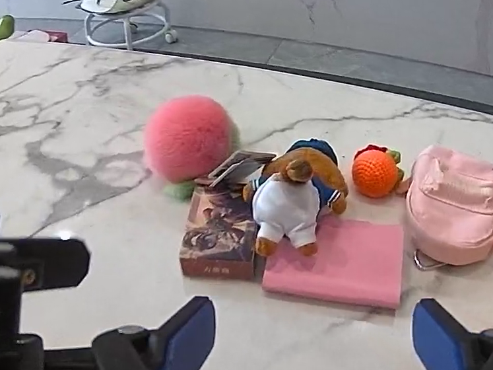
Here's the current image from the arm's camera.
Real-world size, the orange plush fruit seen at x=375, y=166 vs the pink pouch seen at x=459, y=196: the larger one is the pink pouch.
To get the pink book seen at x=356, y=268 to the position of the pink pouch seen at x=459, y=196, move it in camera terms 9 centimeters right, 6 centimeters up and 3 centimeters forward.
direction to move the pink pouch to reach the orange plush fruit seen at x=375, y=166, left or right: left
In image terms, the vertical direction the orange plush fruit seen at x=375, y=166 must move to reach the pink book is down.
